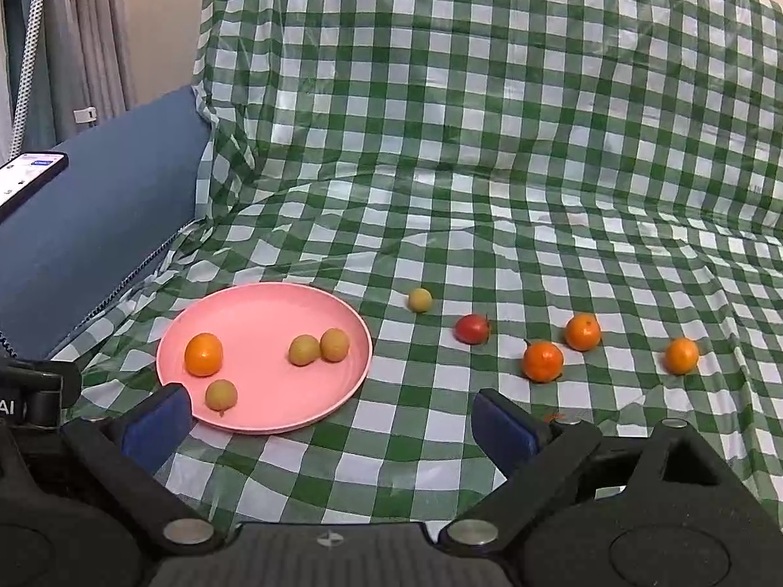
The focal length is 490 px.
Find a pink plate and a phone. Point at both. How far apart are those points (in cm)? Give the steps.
Pink plate: at (267, 305), depth ≈ 51.9 cm
Phone: at (4, 194), depth ≈ 39.8 cm
Gap across the image ≈ 28.2 cm
Depth gap = 51.9 - 39.8 = 12.1 cm
Straight-line distance = √(gap across the image² + depth gap²) = √(28.2² + 12.1²) = 30.7 cm
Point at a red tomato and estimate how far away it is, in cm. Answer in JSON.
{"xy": [472, 329], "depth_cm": 47.6}
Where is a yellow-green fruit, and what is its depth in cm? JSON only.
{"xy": [420, 300], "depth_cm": 52.9}
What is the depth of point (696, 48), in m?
0.562
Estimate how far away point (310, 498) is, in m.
0.339
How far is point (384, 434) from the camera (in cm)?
39.2
